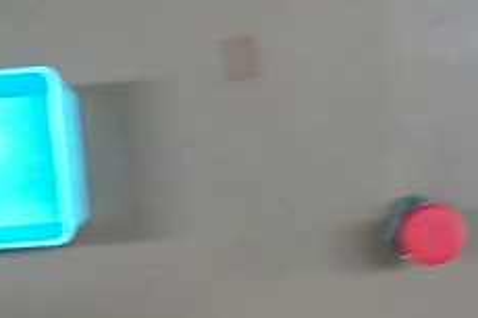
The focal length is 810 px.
Let's figure out how wide the red button at pixel (431, 237) is. Report lengths in mm. -> Around 40 millimetres.
